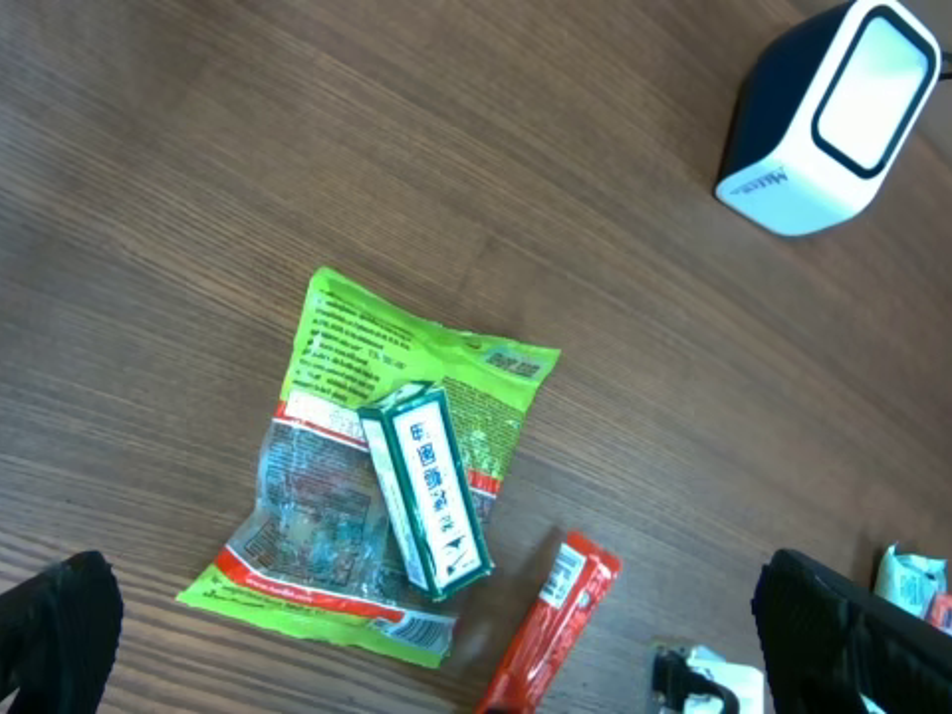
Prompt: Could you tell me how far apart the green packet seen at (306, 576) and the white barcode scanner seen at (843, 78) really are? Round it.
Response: 40 centimeters or so.

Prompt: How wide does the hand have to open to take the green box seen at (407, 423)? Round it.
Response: About 4 centimeters across.

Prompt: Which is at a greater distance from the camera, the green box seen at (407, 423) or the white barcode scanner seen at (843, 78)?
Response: The white barcode scanner, I'd say.

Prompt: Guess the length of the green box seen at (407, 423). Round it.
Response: It measures roughly 10 centimeters.

